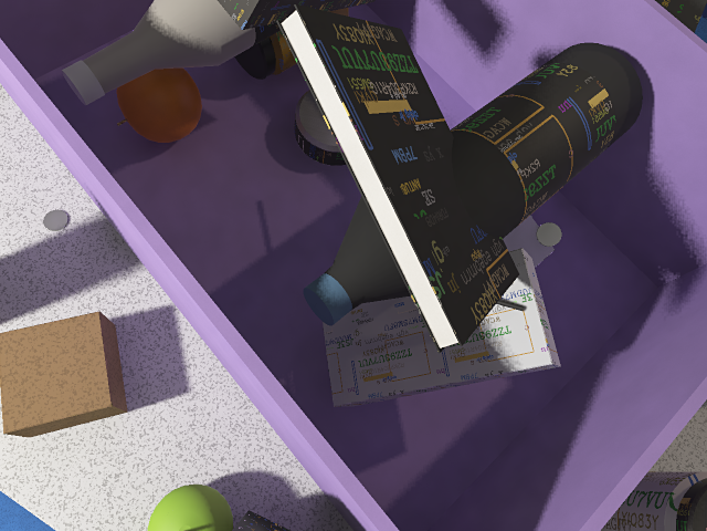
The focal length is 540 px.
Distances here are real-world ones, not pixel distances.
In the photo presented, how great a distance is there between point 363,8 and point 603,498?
0.586 m

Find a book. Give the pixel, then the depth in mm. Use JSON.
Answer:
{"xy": [401, 166], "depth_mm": 298}

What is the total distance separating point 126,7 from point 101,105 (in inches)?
4.35

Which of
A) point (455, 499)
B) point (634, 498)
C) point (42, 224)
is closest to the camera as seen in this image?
point (634, 498)

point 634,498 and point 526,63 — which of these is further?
point 526,63

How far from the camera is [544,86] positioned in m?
0.407

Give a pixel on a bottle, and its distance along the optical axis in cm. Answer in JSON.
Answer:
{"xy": [502, 164], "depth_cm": 36.6}

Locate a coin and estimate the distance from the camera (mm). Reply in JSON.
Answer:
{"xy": [55, 220], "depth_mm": 516}

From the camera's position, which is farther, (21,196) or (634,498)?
(21,196)

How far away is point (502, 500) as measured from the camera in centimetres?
38.6

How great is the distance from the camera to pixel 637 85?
16.95 inches

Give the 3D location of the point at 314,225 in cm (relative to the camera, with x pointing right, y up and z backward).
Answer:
(-4.0, 4.1, -54.8)

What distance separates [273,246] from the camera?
53.4cm

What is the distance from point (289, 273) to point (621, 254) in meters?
0.352

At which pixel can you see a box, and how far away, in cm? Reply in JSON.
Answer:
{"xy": [60, 375], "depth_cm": 42.4}

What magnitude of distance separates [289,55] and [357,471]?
1.346 feet

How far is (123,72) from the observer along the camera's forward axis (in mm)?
435

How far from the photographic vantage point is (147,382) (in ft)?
1.563

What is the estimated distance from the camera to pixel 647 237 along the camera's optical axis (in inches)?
21.42

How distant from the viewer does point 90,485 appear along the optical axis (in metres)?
0.442

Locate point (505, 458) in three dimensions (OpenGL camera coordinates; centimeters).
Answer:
(13.0, -16.5, -46.6)
